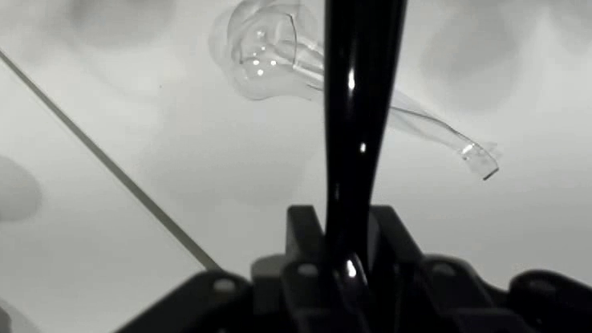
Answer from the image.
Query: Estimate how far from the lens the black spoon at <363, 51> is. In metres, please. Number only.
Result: 0.133
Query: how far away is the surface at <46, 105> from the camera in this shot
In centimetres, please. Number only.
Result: 41.0
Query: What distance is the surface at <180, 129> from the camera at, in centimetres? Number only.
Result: 43.1
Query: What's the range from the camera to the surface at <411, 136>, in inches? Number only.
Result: 17.5
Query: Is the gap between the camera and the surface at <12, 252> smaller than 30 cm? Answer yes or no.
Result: no
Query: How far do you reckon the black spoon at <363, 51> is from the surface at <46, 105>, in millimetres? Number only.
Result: 340
